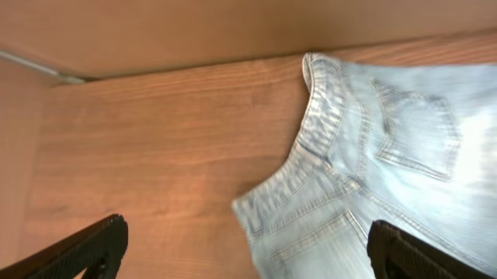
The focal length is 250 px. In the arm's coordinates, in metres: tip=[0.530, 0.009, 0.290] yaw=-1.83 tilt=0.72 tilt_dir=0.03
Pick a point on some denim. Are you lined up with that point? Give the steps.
Denim: pixel (390, 162)
Spot straight below the gripper: (296, 207)
Error right in the picture ≈ 0.130 m
Error up in the picture ≈ 0.063 m
Picture right, in the arm's axes = (cos(yaw), sin(yaw)) = (cos(-1.83), sin(-1.83)) = (-0.256, -0.967)
Picture up, in the arm's axes = (-sin(yaw), cos(yaw)) = (0.967, -0.256)
Move = error right × picture right + error up × picture up = 0.130 × (-0.256, -0.967) + 0.063 × (0.967, -0.256) = (0.028, -0.142) m
Target = tip + move = (0.530, 0.009) + (0.028, -0.142) = (0.558, -0.133) m
Length of the move = √(0.028² + (-0.142)²) = 0.145 m
Lined up (within 0.02 m)? 0.145 ≥ 0.02, so no
